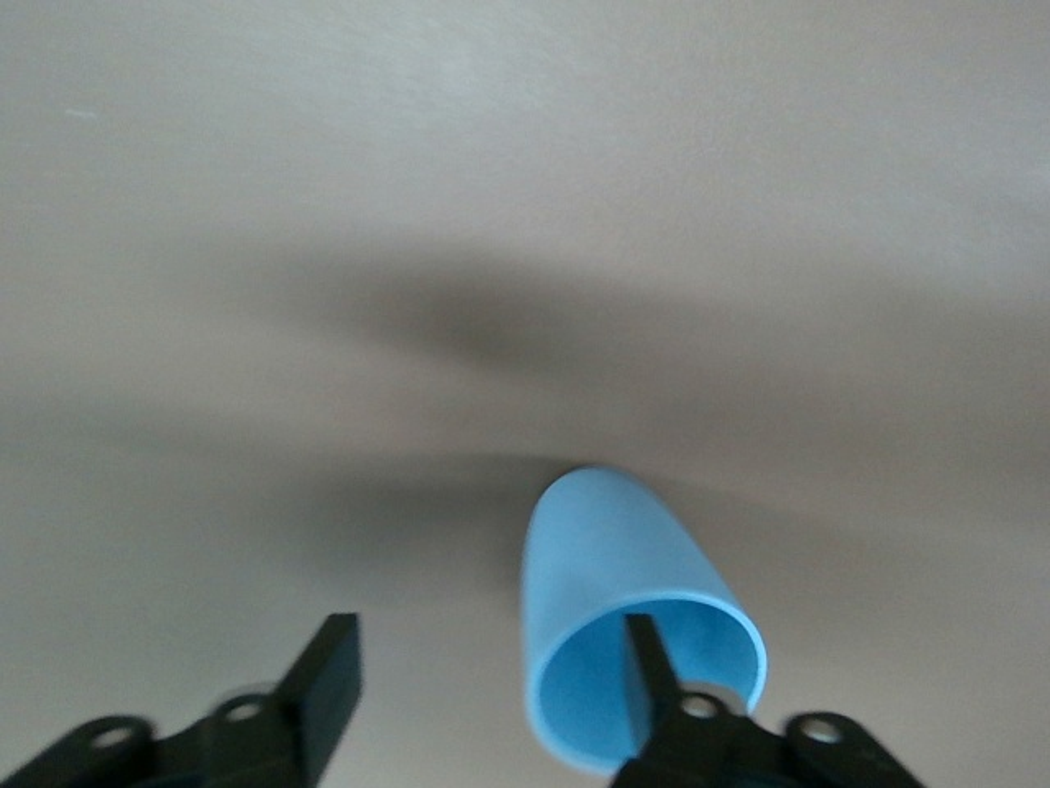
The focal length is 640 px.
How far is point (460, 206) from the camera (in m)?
0.247
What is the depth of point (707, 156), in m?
0.251
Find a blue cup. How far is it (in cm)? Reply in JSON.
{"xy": [611, 554], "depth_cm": 21.3}
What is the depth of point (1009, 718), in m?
0.388
